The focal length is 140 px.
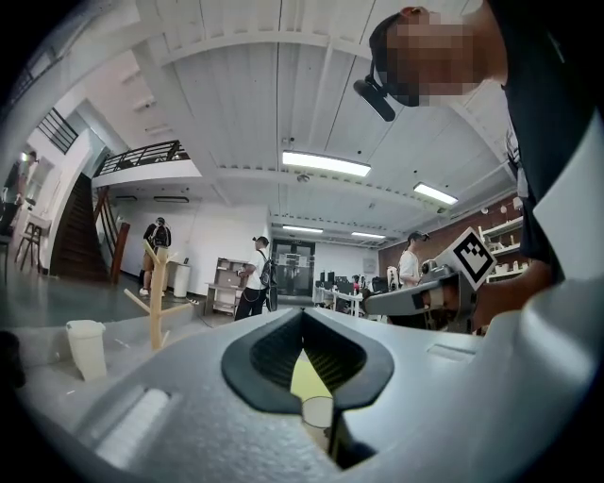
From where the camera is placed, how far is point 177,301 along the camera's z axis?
2218mm

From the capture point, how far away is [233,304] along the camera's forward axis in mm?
3027

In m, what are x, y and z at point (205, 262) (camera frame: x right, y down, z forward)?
(-2.487, 0.595, 3.256)

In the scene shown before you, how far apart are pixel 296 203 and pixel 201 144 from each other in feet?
8.448

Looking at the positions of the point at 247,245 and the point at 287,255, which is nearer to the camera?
the point at 247,245

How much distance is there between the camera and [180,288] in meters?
2.617

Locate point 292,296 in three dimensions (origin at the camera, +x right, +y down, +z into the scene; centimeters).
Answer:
(-34.3, 208.4, 498.2)

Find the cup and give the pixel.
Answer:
[316,413]

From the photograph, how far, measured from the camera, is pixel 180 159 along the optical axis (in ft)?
8.190

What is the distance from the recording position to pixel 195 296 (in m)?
2.876

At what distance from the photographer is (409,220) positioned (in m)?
4.071

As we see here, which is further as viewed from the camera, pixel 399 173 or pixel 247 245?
pixel 247 245

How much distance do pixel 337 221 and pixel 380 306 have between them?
187.09 inches

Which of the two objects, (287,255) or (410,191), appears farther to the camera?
(287,255)

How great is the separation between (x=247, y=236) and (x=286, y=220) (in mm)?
1575

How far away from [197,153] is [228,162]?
0.644 m

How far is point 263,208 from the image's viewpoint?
386.4 cm

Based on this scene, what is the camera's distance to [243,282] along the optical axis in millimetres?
3110
